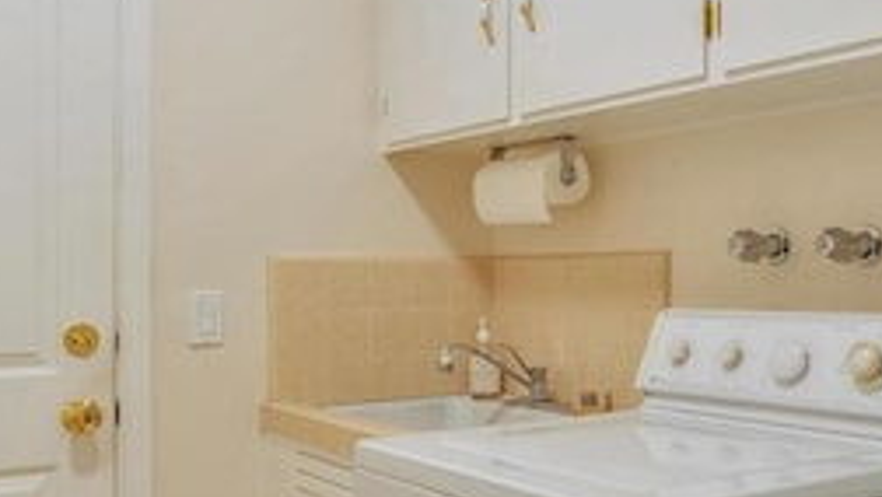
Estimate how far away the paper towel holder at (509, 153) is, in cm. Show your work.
Opposite edges: (490, 149), (579, 178)
Real size ≈ 19.9 cm
Apparent size = √((579 − 490)² + (178 − 149)²) = 94 px
Focal length ≈ 1000 px
Depth = focal length × real size ÷ apparent size = 1000 × 19.9 ÷ 94 = 211.7 cm
